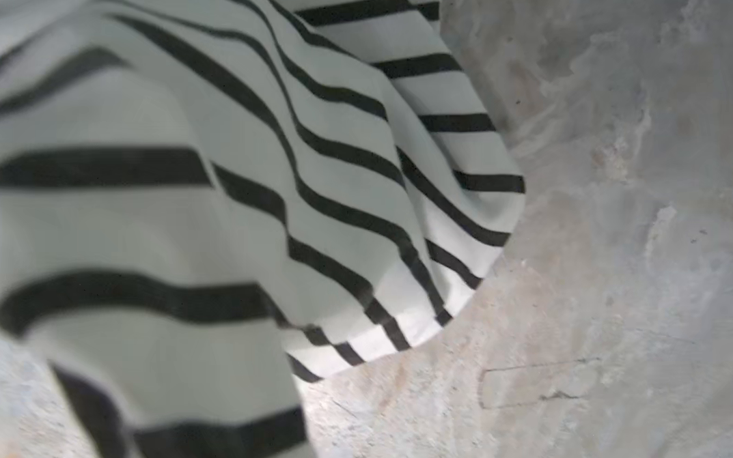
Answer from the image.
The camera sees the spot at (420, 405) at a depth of 20 cm.
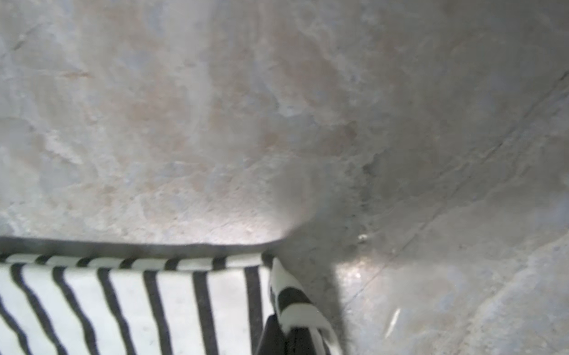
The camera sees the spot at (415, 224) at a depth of 10 cm.
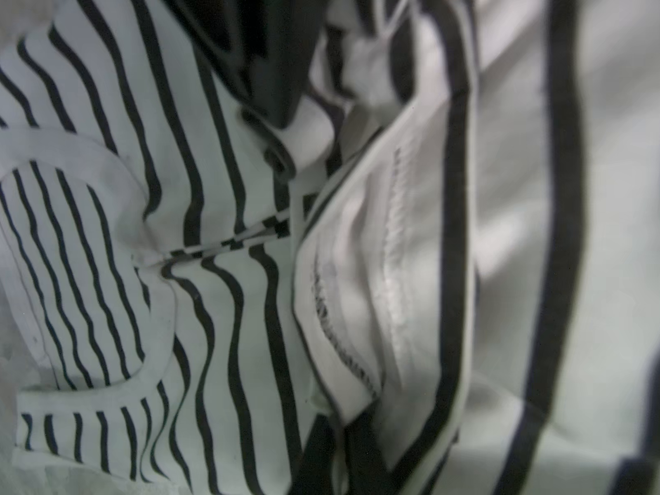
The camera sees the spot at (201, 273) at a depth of 11 cm.
